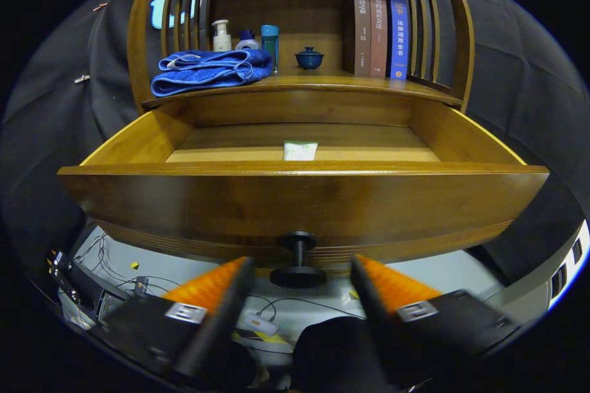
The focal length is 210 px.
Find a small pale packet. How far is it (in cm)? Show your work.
Position in the image: (300, 150)
Edge pixels: (284, 151), (316, 151)
Size in the image = 316 − 284 = 32 px
Physical size ≈ 4.9 cm
Distance = focal length × physical size ÷ size in the image = 210 × 4.9 ÷ 32 = 32.2 cm
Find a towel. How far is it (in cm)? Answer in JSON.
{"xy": [208, 70], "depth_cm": 24.0}
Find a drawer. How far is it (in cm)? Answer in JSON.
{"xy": [298, 195], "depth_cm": 12.0}
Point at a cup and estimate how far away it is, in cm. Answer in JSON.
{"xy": [310, 58], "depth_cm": 40.4}
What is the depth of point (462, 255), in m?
0.794
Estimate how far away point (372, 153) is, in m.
0.319
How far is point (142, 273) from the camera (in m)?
0.723
